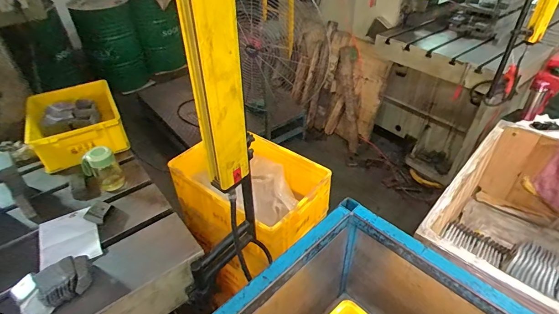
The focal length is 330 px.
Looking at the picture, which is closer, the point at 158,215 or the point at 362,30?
the point at 158,215

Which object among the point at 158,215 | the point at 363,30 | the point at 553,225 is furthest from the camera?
the point at 363,30

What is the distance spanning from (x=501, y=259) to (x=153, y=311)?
157.9cm

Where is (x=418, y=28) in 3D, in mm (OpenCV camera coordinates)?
(1026, -948, 2432)

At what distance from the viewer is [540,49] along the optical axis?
204.5 centimetres

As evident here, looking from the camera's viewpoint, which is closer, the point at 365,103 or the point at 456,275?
the point at 456,275

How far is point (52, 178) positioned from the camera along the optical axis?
3.546 feet

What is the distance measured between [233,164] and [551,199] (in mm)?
2005

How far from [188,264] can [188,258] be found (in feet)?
0.064

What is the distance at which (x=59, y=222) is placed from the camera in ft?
2.948

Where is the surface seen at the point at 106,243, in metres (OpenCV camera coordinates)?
(-0.439, 0.219, 0.838)

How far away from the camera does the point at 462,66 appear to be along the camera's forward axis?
1.986m

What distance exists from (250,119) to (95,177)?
1.416 meters

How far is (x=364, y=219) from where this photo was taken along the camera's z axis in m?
0.815

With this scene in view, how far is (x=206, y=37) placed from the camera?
0.462 meters

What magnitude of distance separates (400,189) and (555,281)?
1175 mm

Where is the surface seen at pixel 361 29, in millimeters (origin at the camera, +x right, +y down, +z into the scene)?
(660, -1026, 2651)

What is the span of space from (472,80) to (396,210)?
1.080 metres

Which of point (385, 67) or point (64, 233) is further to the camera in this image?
point (385, 67)

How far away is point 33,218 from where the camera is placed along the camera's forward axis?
0.923m

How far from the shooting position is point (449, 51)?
228.8 centimetres

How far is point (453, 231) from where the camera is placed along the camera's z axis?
1.730 m

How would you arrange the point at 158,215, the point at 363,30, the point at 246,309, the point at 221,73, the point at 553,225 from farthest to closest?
the point at 363,30 > the point at 553,225 > the point at 158,215 > the point at 246,309 > the point at 221,73
